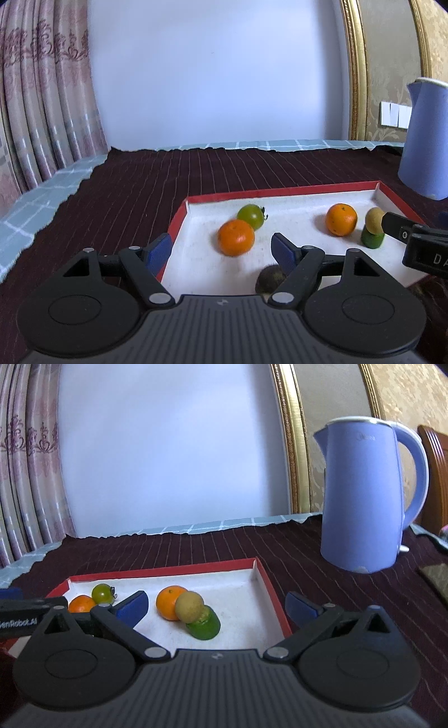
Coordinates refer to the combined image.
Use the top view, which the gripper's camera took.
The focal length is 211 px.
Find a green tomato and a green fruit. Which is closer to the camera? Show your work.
Green tomato: pixel (251, 216), depth ≈ 25.4 cm
Green fruit: pixel (372, 241), depth ≈ 19.4 cm
Compare the depths: 19.4 < 25.4
Closer: green fruit
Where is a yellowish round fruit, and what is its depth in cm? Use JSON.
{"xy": [375, 216], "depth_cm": 18.4}
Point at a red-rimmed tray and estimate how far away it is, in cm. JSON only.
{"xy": [280, 193], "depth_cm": 28.9}
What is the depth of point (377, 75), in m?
0.525
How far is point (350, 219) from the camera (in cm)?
21.7
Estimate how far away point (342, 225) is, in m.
0.219
